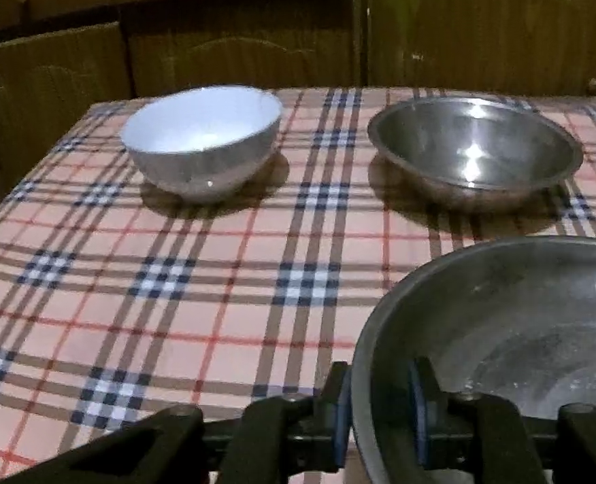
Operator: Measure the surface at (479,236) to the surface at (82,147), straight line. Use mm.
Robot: 423 millimeters
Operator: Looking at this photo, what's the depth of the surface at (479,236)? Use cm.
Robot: 35.2 centimeters
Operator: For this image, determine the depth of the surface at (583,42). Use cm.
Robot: 62.5 centimeters
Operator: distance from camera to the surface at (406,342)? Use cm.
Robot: 18.1 centimeters
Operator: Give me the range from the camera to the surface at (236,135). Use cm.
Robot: 43.6 centimeters
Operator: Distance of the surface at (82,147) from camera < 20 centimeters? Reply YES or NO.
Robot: NO
